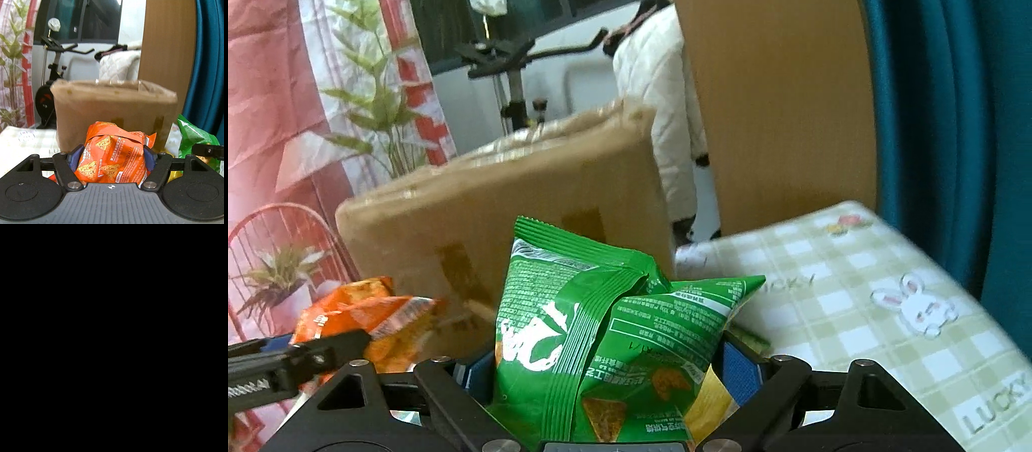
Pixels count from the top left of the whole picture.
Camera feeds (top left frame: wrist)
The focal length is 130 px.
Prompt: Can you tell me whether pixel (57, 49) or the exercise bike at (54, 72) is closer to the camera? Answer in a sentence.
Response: Between the exercise bike at (54, 72) and pixel (57, 49), the nearer to the camera turns out to be pixel (57, 49).

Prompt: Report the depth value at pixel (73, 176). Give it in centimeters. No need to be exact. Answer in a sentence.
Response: From where the picture was taken, pixel (73, 176) is about 7 centimeters away.

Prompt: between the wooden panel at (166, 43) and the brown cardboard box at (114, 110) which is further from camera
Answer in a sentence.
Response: Comparing how far the wooden panel at (166, 43) and the brown cardboard box at (114, 110) are from the camera, the farther is the wooden panel.

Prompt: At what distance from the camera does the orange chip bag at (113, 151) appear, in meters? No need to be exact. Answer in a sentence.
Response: From the lens, the orange chip bag at (113, 151) is about 0.12 meters away.

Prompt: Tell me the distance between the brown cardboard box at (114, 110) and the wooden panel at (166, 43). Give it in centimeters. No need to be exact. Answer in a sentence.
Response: The real-world distance between the brown cardboard box at (114, 110) and the wooden panel at (166, 43) is approximately 60 centimeters.

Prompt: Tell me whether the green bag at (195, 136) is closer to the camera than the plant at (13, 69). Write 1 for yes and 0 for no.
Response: 1

